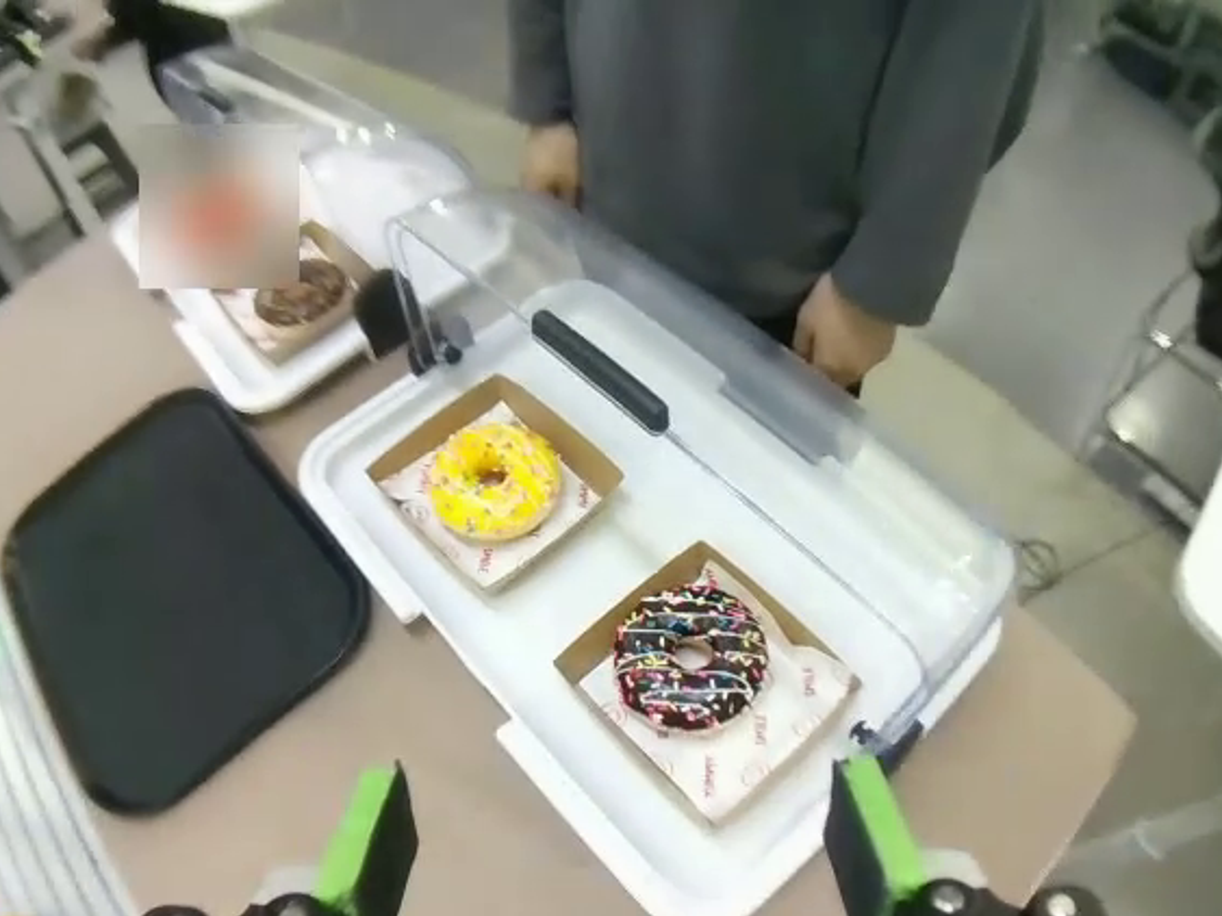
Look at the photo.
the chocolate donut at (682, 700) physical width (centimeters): 9
